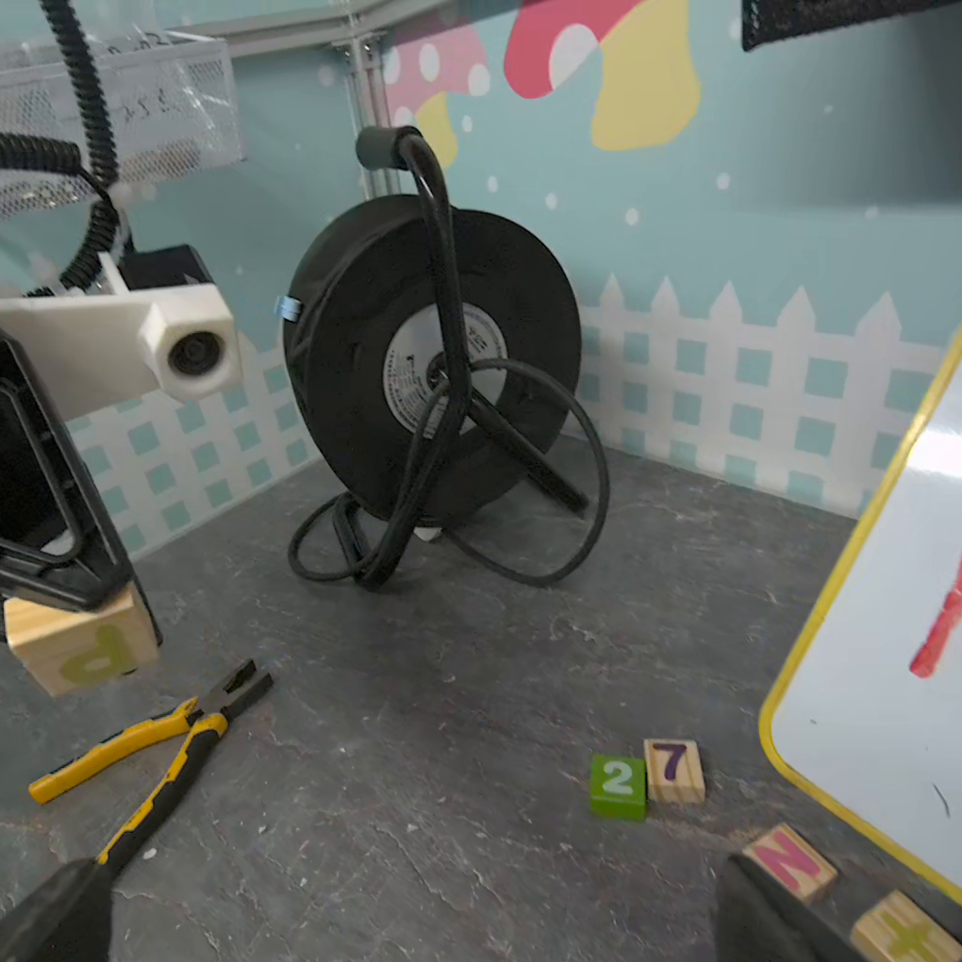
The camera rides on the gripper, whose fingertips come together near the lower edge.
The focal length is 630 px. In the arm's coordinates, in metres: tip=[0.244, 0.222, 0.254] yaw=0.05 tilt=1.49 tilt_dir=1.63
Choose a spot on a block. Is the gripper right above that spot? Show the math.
Block: at (907, 945)
Spot straight below the gripper: below the picture
Gap right in the picture ≈ 0.179 m
Gap up in the picture ≈ 0.097 m
Picture right, in the arm's axes = (cos(yaw), sin(yaw)) = (cos(0.05), sin(0.05)) = (0.999, 0.050)
Picture up, in the arm's axes = (-sin(yaw), cos(yaw)) = (-0.050, 0.999)
Move = gap right * picture right + gap up * picture up = 0.179 * (0.999, 0.050) + 0.097 * (-0.050, 0.999) = (0.174, 0.106) m
New position = tip + move = (0.244, 0.222) + (0.174, 0.106) = (0.418, 0.328) m
Length of the move = sqrt(0.174^2 + 0.106^2) = 0.204 m
Lined up (within 0.02 m)? 0.204 >= 0.02, so no
